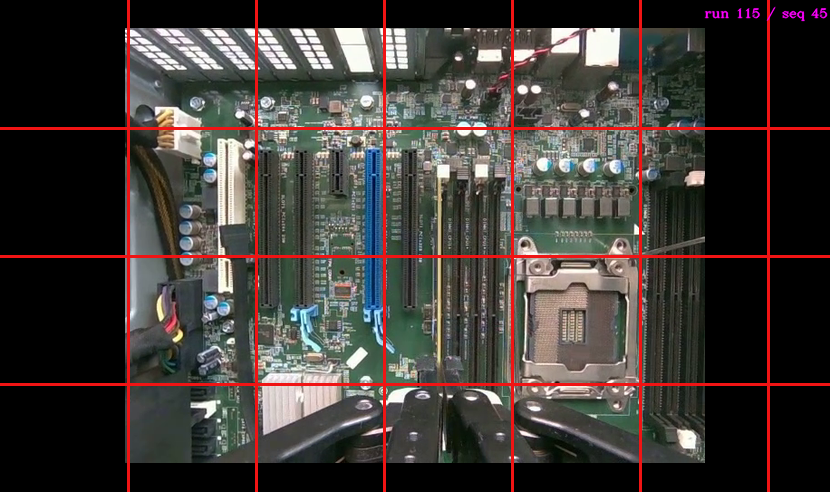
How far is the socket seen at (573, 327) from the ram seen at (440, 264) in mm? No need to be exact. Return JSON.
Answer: {"estimate_mm": 88}
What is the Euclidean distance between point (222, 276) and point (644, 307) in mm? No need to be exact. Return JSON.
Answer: {"estimate_mm": 244}
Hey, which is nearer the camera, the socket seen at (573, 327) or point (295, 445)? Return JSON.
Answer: {"estimate": "point (295, 445)"}
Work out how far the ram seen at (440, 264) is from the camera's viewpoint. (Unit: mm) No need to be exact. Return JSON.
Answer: {"estimate_mm": 204}
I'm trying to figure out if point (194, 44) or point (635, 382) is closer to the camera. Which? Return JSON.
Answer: {"estimate": "point (194, 44)"}
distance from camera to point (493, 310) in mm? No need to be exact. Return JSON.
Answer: {"estimate_mm": 208}
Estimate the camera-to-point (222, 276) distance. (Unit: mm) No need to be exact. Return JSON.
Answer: {"estimate_mm": 198}
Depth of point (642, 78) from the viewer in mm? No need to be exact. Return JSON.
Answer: {"estimate_mm": 206}
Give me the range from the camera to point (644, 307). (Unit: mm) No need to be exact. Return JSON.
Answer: {"estimate_mm": 209}
